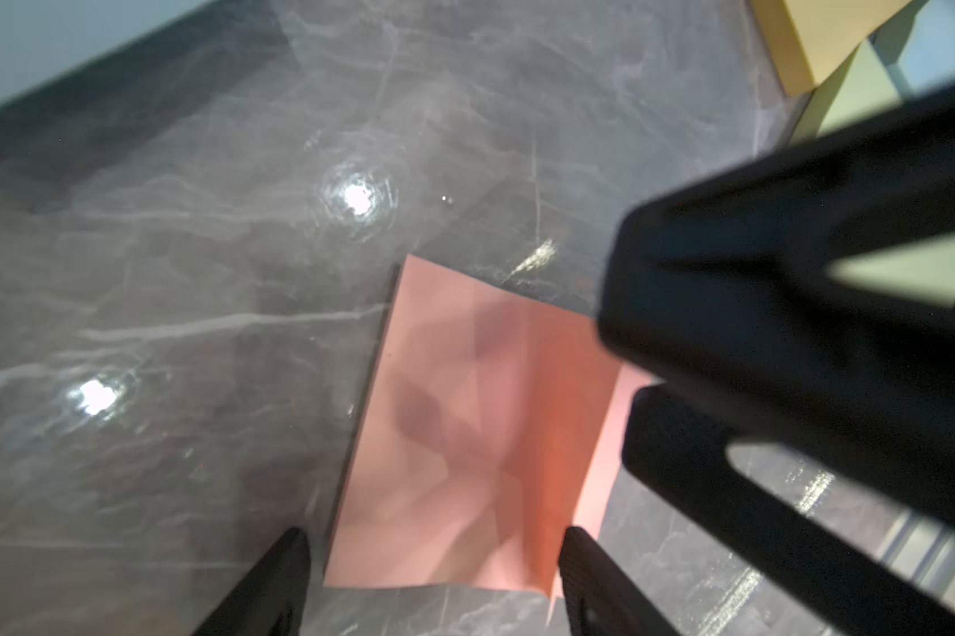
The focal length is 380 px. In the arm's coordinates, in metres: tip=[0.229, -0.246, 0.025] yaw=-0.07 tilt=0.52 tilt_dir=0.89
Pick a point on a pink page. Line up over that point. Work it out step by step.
Pink page: pixel (488, 448)
Spot straight below the gripper: (424, 524)
Error right in the picture ≈ 0.019 m
Error up in the picture ≈ 0.018 m
Picture right, in the arm's axes = (cos(yaw), sin(yaw)) = (cos(-0.07), sin(-0.07)) = (0.998, -0.070)
Picture up, in the arm's axes = (-sin(yaw), cos(yaw)) = (0.070, 0.998)
Move = error right · picture right + error up · picture up = 0.019 · (0.998, -0.070) + 0.018 · (0.070, 0.998) = (0.020, 0.017) m
New position = tip + move = (0.229, -0.246) + (0.020, 0.017) = (0.249, -0.229) m
Distance to move = √(0.020² + 0.017²) = 0.026 m
Already lined up (within 0.02 m)? 0.026 ≥ 0.02, so no
